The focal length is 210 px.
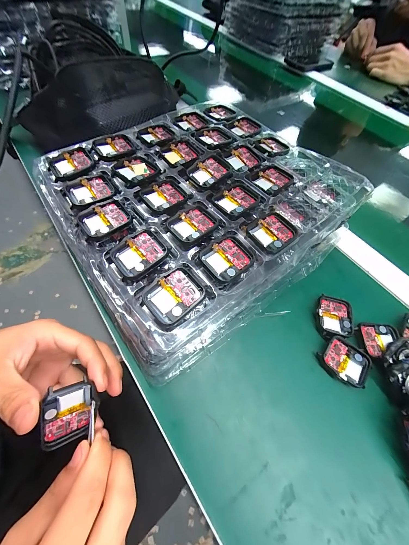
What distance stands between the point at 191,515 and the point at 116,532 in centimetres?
80.1

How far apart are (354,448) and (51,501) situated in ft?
0.788

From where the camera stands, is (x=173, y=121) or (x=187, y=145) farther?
(x=173, y=121)

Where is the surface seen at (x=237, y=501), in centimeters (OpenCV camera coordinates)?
(2.6, 17.8, 16.7)

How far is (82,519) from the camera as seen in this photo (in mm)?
128

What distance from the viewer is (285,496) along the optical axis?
17.2 cm

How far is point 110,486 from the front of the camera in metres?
0.146

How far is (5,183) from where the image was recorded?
3.998 feet

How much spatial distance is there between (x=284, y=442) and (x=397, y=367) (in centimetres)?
12.9

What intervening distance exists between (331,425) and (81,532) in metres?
0.202

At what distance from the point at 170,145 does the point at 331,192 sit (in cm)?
20.0

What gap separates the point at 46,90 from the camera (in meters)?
0.326

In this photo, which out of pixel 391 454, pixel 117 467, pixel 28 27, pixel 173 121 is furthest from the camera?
pixel 28 27

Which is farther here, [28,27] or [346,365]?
[28,27]

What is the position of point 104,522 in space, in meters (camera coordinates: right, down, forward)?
(-0.061, 0.153, 0.132)

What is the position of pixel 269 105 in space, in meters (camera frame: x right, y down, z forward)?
(0.249, -0.636, 0.816)

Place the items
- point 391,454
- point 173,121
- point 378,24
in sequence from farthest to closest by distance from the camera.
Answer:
point 378,24 → point 173,121 → point 391,454

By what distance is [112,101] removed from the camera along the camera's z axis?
0.364m

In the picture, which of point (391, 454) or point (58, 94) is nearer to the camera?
point (391, 454)

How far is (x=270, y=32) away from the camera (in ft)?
2.003

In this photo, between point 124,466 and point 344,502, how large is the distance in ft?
0.577

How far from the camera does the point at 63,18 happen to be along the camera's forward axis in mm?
335

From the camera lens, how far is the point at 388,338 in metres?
0.233
